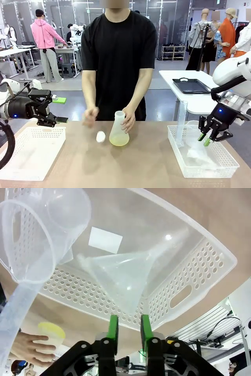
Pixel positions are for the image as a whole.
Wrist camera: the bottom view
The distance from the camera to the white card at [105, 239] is 222 millimeters.
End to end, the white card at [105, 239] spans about 52 millimeters.
